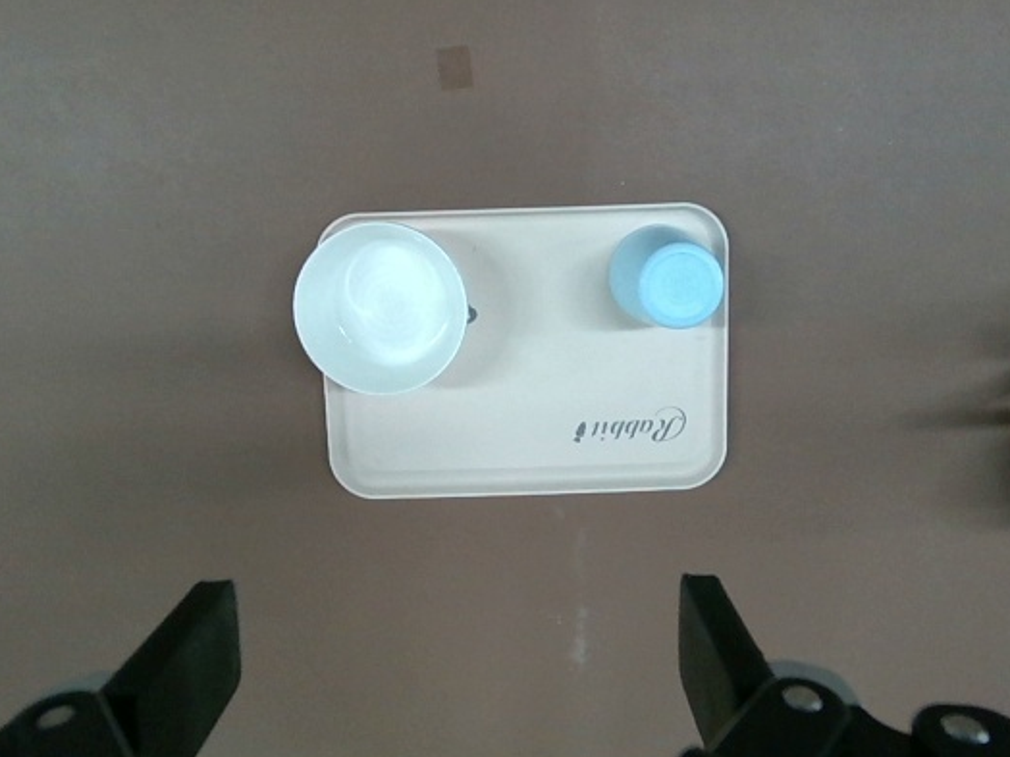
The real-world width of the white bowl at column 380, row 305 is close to 12.1 centimetres.
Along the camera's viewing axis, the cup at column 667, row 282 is 47.8 centimetres out.
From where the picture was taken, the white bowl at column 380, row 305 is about 55.1 centimetres away.
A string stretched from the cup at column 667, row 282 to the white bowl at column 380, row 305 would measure 21.0 centimetres.
